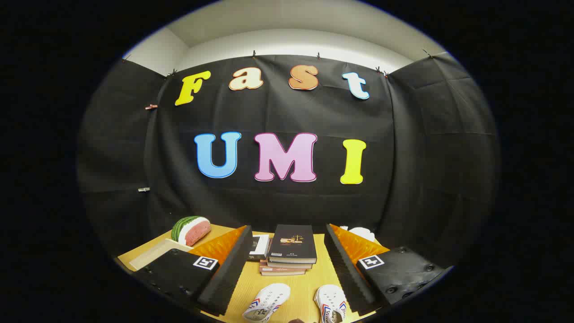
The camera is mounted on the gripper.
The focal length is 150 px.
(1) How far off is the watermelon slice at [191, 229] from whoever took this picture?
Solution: 53.2 cm.
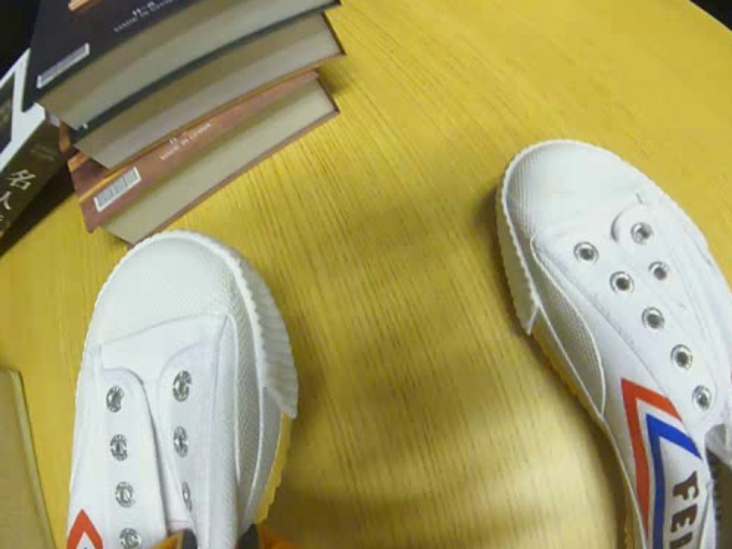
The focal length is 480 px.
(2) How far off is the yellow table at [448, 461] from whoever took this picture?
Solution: 20.5 cm.
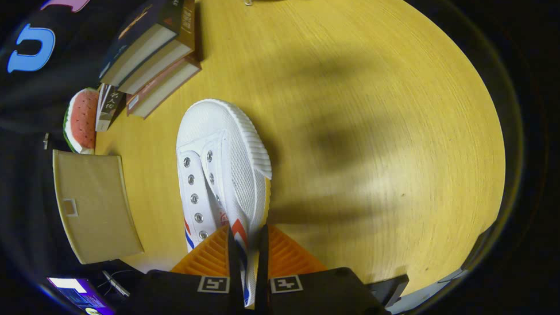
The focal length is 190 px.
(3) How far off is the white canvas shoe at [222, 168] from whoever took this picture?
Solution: 12.3 cm.
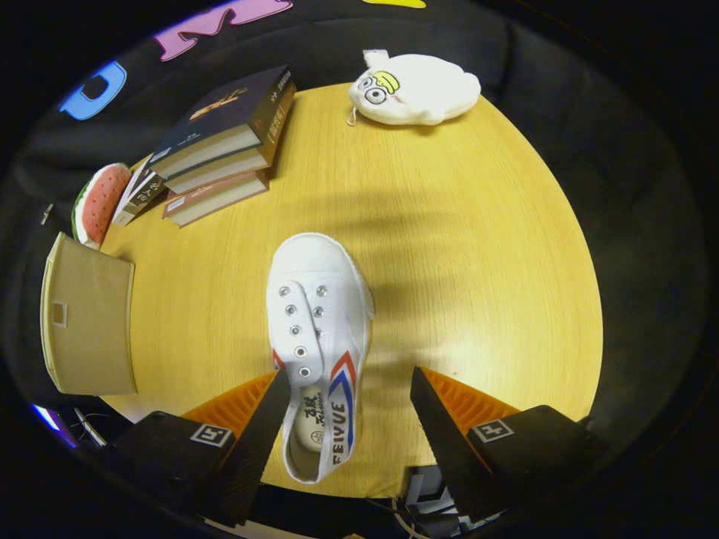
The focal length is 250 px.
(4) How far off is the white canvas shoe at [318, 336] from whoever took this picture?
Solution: 17.8 cm.
